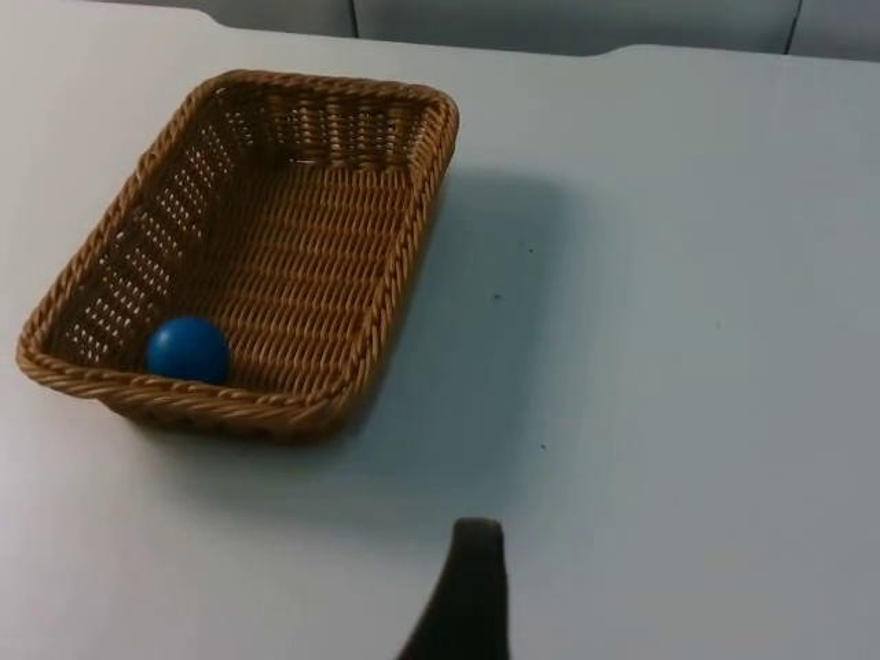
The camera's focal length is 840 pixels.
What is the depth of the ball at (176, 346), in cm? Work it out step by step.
Real size ≈ 4.6 cm
Edges: (147, 342), (230, 354)
Size in the image = √((230 − 147)² + (354 − 342)²) = 84 px
Depth = focal length × real size ÷ size in the image = 840 × 4.6 ÷ 84 = 46.0 cm
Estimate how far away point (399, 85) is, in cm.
58.8
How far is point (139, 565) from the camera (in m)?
0.43
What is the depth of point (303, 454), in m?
0.47
